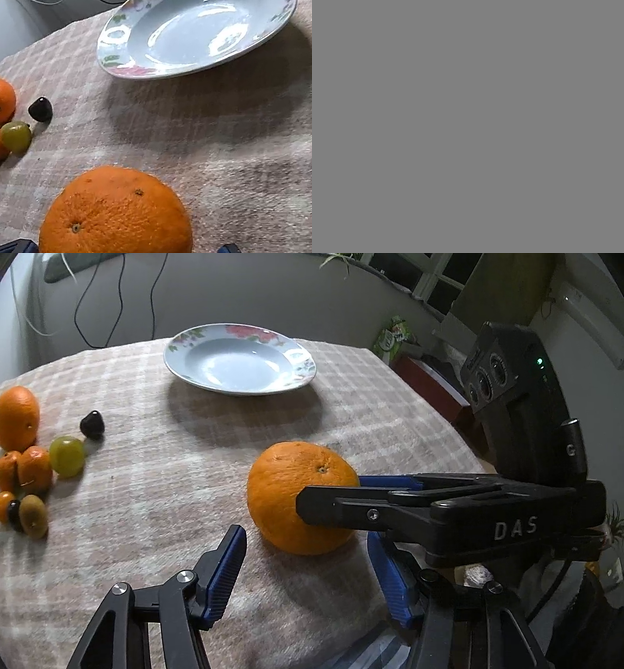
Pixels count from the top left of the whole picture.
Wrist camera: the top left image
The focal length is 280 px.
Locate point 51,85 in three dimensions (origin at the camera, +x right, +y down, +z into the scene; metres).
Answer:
(-0.127, -0.054, 0.323)

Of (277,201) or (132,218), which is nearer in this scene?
(132,218)

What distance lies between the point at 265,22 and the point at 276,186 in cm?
12.2

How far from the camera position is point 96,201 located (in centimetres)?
10.8

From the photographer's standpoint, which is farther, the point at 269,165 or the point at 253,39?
the point at 253,39

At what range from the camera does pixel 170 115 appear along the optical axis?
0.201 m

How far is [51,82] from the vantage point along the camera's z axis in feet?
1.071

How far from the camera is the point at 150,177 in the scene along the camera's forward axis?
0.123m

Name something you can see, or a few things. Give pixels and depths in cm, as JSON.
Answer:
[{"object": "flowered plate", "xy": [198, 19], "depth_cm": 24.9}]

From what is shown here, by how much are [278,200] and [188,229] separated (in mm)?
52

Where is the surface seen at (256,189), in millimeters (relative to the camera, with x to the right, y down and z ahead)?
(53, 31, 137)

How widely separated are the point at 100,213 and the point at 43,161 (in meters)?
0.158

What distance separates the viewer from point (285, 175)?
13.5 centimetres

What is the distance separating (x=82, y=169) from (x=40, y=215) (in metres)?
0.051

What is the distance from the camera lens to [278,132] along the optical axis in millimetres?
153

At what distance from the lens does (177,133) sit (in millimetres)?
188

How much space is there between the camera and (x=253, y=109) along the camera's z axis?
0.563 feet

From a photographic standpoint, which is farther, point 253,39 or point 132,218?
point 253,39
